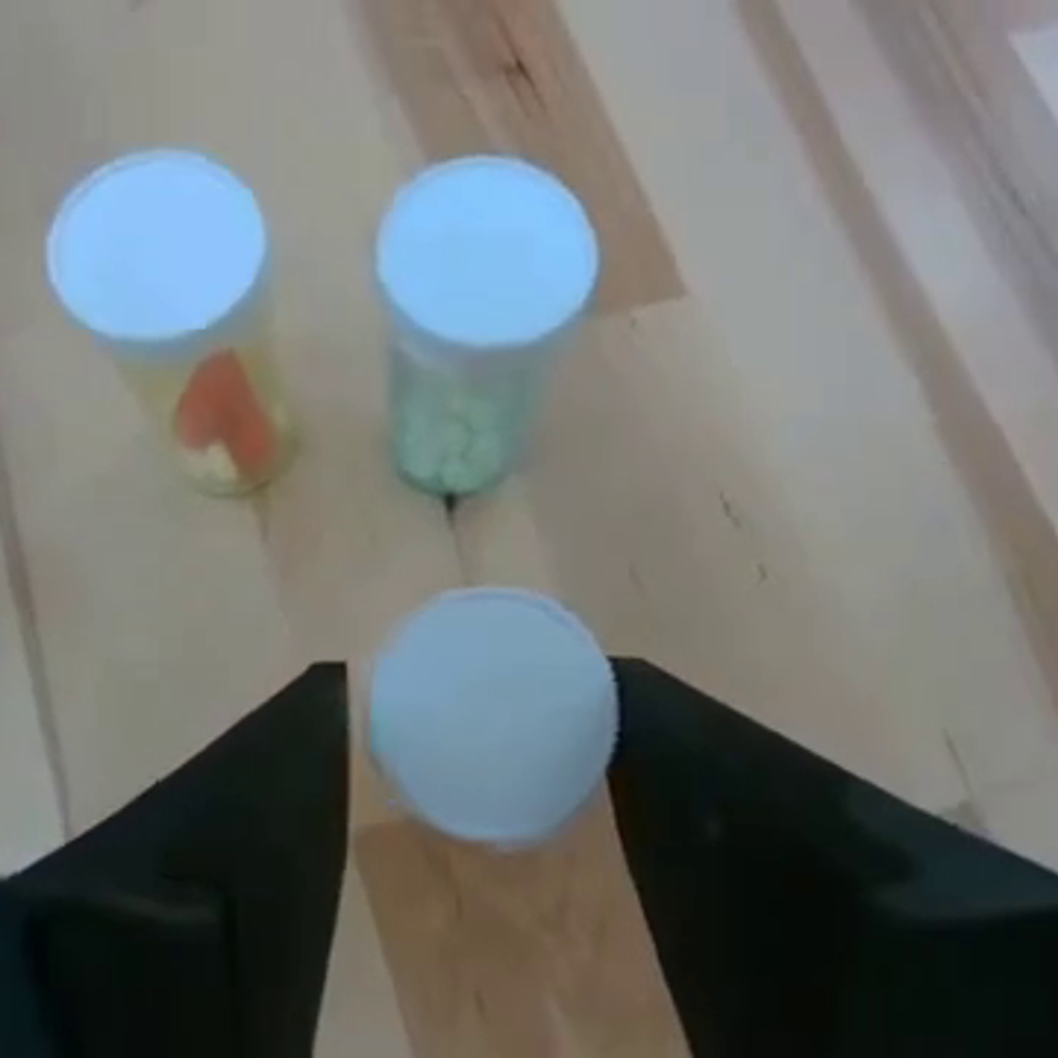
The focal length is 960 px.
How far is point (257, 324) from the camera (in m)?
0.122
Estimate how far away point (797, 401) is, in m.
0.175
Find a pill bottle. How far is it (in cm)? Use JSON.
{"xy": [154, 233], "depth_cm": 11.5}
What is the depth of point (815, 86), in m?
0.194
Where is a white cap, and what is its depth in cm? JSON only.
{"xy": [495, 677], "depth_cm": 10.0}
